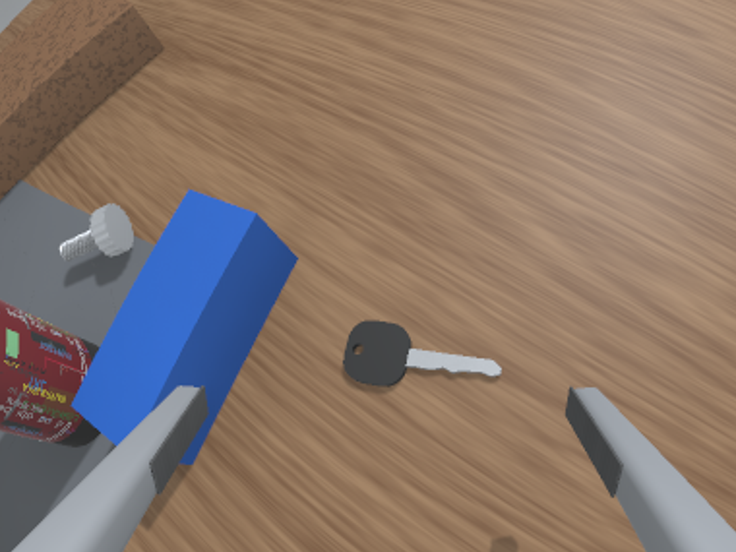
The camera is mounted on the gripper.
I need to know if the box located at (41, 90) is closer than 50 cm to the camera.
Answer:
Yes
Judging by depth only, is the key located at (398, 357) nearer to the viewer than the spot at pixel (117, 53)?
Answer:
Yes
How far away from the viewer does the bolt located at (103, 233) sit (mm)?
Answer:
213 mm
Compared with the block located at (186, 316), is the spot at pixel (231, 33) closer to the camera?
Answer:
No
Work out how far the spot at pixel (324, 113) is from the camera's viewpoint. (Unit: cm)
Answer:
23 cm
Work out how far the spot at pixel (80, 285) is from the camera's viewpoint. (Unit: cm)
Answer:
23 cm
